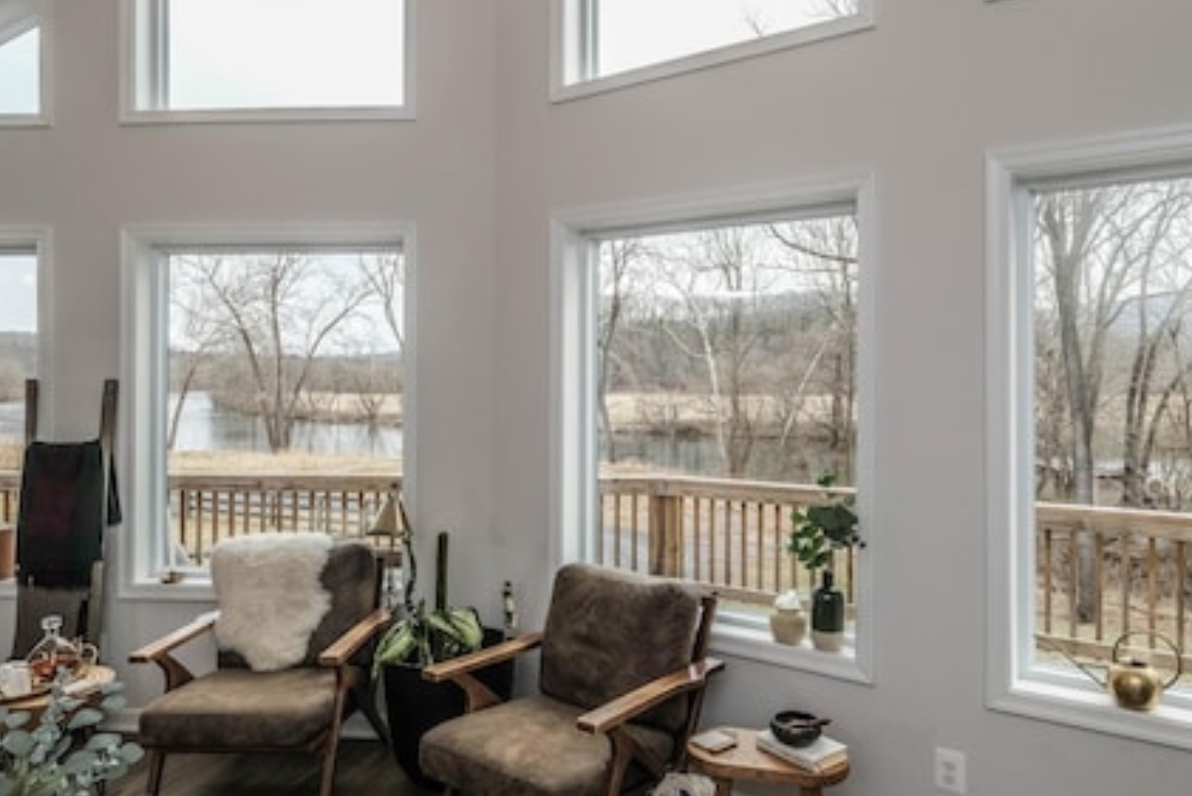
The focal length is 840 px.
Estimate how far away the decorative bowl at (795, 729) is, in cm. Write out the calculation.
Edge pixels: (768, 724), (829, 724)
Real size ≈ 17.6 cm
Apparent size = 829 − 768 = 61 px
Distance from the camera = focal length × real size / apparent size = 840 × 17.6 / 61 = 242.4 cm
